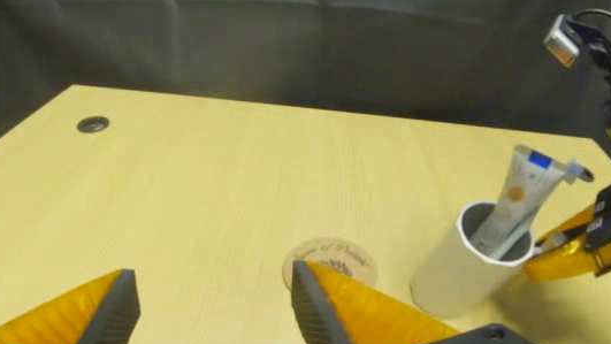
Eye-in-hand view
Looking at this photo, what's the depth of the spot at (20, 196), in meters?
Depth: 0.404 meters.
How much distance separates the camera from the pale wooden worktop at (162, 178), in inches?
Looks like 19.6 inches.
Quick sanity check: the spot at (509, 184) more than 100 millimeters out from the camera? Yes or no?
Yes
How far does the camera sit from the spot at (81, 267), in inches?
Approximately 13.6 inches.
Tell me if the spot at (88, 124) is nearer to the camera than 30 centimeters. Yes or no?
No
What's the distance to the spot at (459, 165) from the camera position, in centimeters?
It's roughly 62.2 centimeters from the lens.
